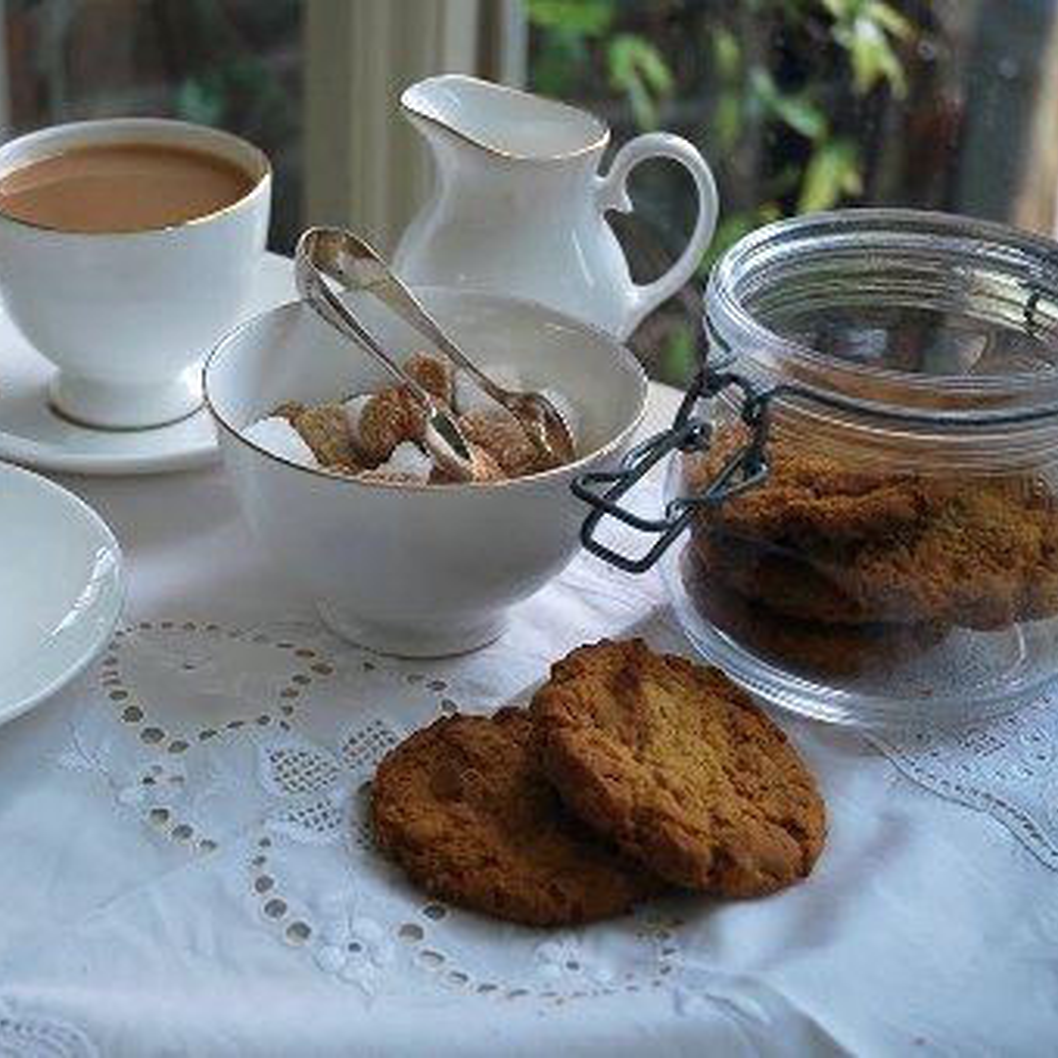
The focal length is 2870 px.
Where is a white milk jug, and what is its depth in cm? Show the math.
Location: (536, 203)
Endpoints: (402, 110), (689, 275)
Size in pixels = sqrt((689 - 402)^2 + (275 - 110)^2) = 331 px
Actual size: about 9.5 cm
Depth = focal length * actual size / size in pixels = 2870 * 9.5 / 331 = 82.4 cm
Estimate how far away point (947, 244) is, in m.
0.75
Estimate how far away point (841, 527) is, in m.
0.69
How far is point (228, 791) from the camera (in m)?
0.69
